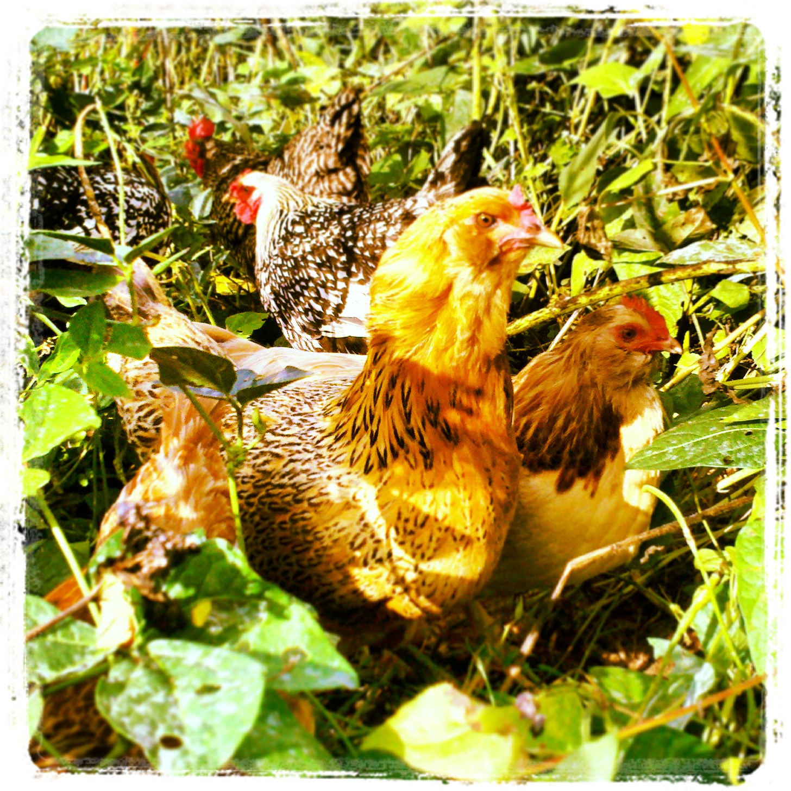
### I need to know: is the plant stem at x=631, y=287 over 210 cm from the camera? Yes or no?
No

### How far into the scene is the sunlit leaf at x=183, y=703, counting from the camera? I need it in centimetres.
64.4 cm

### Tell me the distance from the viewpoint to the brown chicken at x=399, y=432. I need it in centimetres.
77.8 cm

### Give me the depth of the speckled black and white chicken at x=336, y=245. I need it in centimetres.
118.6 cm

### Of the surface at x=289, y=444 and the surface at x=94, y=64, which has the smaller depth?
The surface at x=289, y=444

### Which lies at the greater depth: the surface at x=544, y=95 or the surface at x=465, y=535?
The surface at x=544, y=95

